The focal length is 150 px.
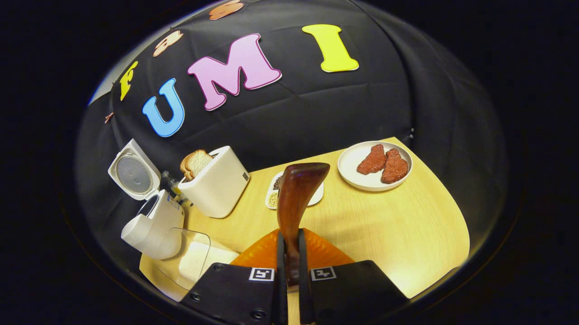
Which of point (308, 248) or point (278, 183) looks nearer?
point (308, 248)

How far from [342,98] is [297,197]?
0.54 meters

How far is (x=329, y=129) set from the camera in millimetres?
558

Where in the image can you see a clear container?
(190, 262)

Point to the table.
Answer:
(407, 235)

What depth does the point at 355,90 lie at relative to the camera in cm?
45.1

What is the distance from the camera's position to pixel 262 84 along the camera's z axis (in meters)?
0.46

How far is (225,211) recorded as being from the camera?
1.245 feet

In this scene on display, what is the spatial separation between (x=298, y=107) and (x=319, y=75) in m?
0.17

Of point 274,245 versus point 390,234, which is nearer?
point 274,245

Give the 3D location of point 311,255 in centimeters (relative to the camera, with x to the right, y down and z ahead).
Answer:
(1.5, 7.2, 8.3)

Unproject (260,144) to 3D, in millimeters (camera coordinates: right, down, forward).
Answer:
(-128, -107, 608)

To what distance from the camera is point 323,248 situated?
0.09 meters

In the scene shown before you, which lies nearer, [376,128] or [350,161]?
[350,161]

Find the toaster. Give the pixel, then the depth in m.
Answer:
(217, 180), 0.375 m

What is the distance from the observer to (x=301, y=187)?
0.09 m

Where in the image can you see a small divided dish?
[273,196]

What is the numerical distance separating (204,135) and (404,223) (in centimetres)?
79.1

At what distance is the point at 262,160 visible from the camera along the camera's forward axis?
0.66 m

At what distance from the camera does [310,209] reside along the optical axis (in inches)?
12.02

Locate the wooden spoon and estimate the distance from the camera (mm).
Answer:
[296, 198], 94 mm

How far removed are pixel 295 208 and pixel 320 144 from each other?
535 millimetres
